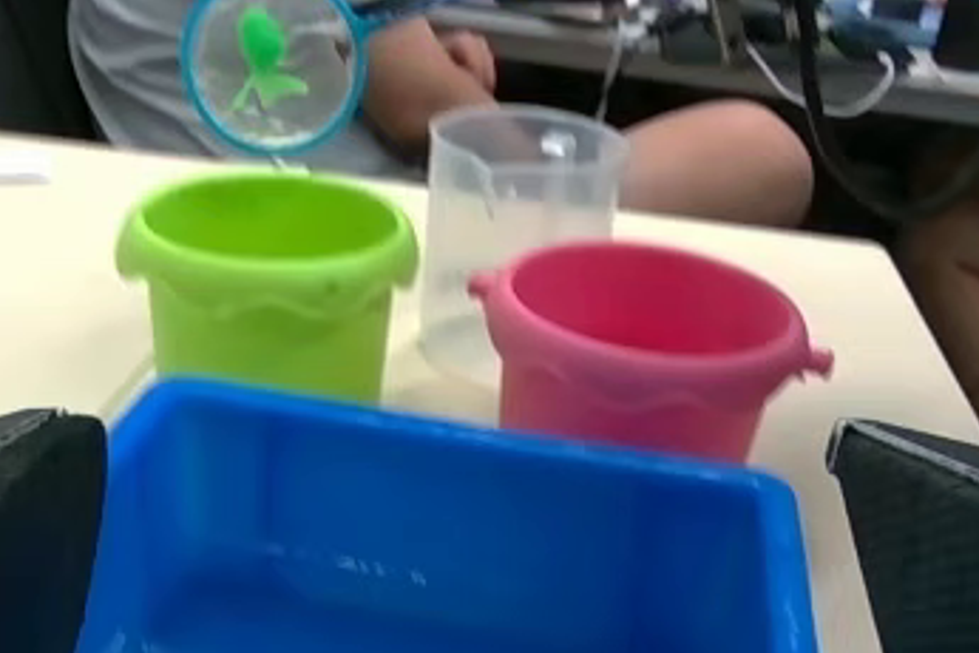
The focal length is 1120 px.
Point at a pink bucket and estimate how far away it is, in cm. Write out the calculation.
Pixel: (608, 367)
Opposite edges: (490, 323), (823, 374)
Apparent span = sqrt((823 - 490)^2 + (374 - 323)^2) = 337 px
Physical span ≈ 11.9 cm
Depth = focal length * physical span / apparent span = 1120 * 11.9 / 337 = 39.5 cm
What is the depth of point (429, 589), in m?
0.35
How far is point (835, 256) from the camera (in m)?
0.72
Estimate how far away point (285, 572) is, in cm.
35.9
